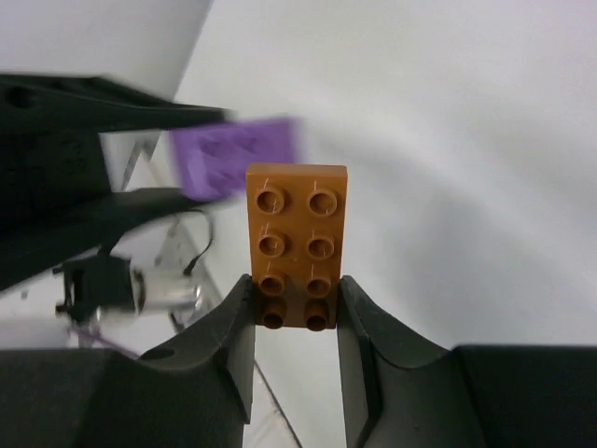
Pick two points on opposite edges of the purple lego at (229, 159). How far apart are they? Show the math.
True size ≈ 5.6 cm
Edges: (178, 166), (295, 152)
Size in the image = sqrt((295 - 178)^2 + (166 - 152)^2) = 118 px
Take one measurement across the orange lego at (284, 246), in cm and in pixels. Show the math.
True size ≈ 2.9 cm
Edges: (250, 245), (342, 248)
Size in the image = sqrt((342 - 250)^2 + (248 - 245)^2) = 92 px
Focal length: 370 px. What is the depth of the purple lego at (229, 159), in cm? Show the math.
Depth = focal length * true size / size in the image = 370 * 5.6 / 118 = 17.6 cm
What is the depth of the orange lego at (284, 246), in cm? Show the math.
Depth = focal length * true size / size in the image = 370 * 2.9 / 92 = 11.7 cm
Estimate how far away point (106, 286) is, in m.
0.423
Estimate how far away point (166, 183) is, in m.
0.616
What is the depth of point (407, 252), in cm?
30.1
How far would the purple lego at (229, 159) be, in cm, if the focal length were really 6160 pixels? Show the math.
Depth = focal length * true size / size in the image = 6160 * 5.6 / 118 = 292.3 cm
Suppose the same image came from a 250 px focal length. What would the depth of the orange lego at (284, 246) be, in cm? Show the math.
Depth = focal length * true size / size in the image = 250 * 2.9 / 92 = 7.9 cm
